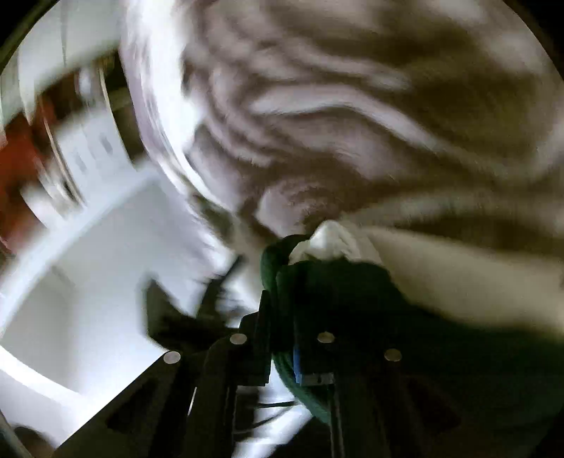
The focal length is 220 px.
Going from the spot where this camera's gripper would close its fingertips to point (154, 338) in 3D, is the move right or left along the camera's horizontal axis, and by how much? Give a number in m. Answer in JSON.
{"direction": "left", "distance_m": 0.150}

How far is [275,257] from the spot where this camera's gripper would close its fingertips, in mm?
35

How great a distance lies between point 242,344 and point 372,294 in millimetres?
65

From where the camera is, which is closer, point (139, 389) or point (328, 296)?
point (139, 389)

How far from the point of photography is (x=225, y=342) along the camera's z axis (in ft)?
0.248

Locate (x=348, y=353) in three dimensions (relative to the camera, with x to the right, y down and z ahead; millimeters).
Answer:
(24, 40, 65)

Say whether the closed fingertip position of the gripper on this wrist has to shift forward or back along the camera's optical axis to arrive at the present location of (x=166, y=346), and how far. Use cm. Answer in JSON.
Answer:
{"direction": "forward", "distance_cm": 8.4}

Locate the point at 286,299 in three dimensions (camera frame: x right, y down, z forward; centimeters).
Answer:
(0.4, 3.0, 10.3)

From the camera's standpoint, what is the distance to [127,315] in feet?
3.009

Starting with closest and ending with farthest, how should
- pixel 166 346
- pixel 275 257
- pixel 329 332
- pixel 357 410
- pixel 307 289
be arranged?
pixel 357 410 < pixel 329 332 < pixel 307 289 < pixel 275 257 < pixel 166 346

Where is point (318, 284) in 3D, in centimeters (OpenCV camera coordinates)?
(2.0, 2.3, 10.6)

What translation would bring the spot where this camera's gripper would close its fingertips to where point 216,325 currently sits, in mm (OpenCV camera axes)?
(-72, 63, 97)

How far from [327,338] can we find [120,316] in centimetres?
129.3

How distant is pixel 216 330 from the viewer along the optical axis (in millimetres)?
224

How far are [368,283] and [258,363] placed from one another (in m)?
0.065

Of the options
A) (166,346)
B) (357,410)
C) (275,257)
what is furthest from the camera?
(166,346)

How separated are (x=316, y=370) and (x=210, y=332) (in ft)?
0.649

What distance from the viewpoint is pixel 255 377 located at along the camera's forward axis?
0.216ft

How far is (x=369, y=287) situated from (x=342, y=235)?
1.37 inches

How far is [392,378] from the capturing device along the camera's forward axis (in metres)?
0.052

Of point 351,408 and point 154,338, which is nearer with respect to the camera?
point 351,408

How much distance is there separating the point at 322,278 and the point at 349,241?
1.11 inches

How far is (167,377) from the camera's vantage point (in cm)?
5.5

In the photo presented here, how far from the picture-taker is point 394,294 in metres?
0.097

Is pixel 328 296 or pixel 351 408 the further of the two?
pixel 328 296

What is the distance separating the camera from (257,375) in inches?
2.58

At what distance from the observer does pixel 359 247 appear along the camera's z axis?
11.5 centimetres
